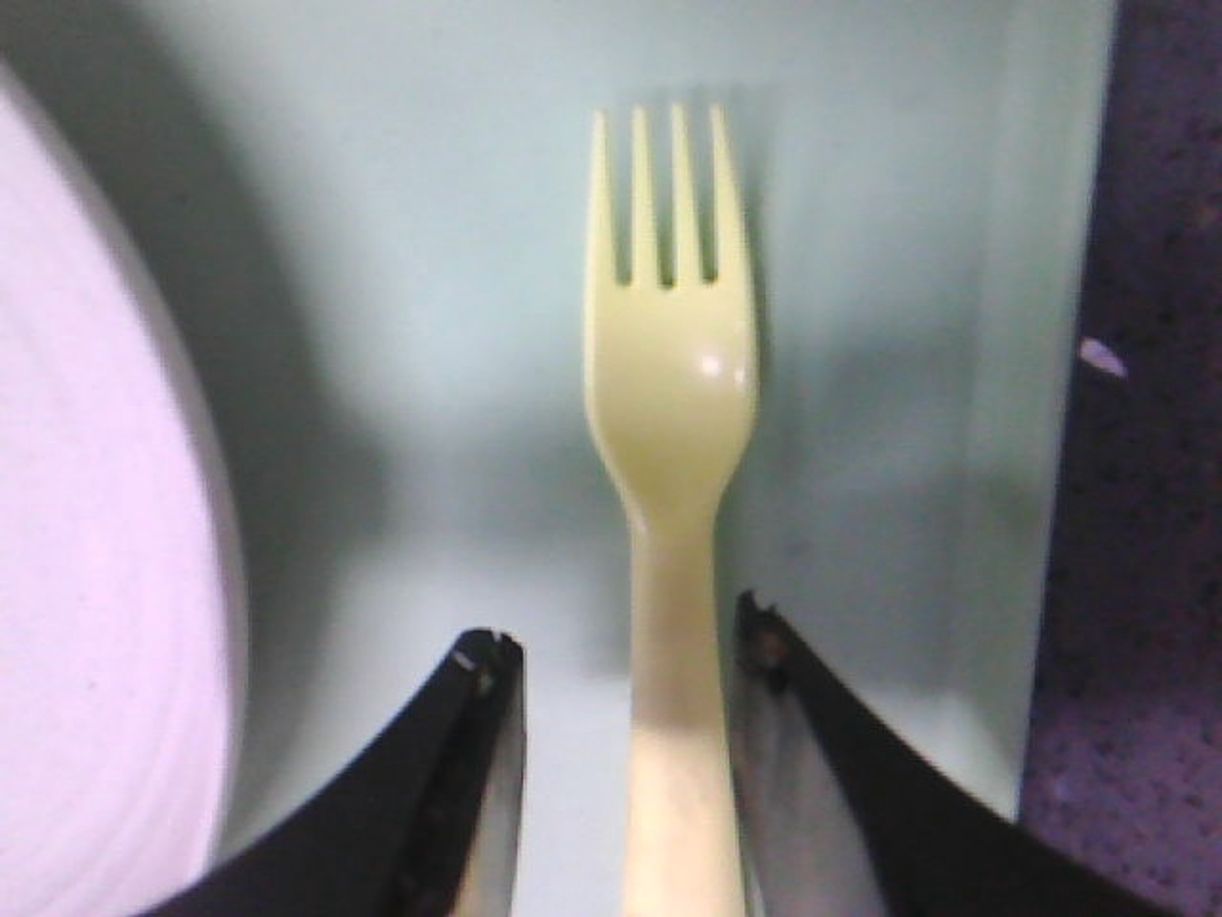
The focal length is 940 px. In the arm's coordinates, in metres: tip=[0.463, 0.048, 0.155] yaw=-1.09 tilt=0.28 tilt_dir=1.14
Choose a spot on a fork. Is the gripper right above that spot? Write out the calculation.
Fork: at (673, 383)
Spot straight below the gripper: (650, 641)
Gap right in the picture ≈ 0.003 m
Gap up in the picture ≈ 0.037 m
Picture right, in the arm's axes = (cos(yaw), sin(yaw)) = (cos(-1.09), sin(-1.09)) = (0.462, -0.887)
Picture up, in the arm's axes = (-sin(yaw), cos(yaw)) = (0.887, 0.462)
Move = gap right * picture right + gap up * picture up = 0.003 * (0.462, -0.887) + 0.037 * (0.887, 0.462) = (0.034, 0.014) m
Target = tip + move = (0.463, 0.048) + (0.034, 0.014) = (0.497, 0.062) m
Length of the move = sqrt(0.034^2 + 0.014^2) = 0.037 m
Lined up (within 0.02 m)? 0.037 >= 0.02, so no
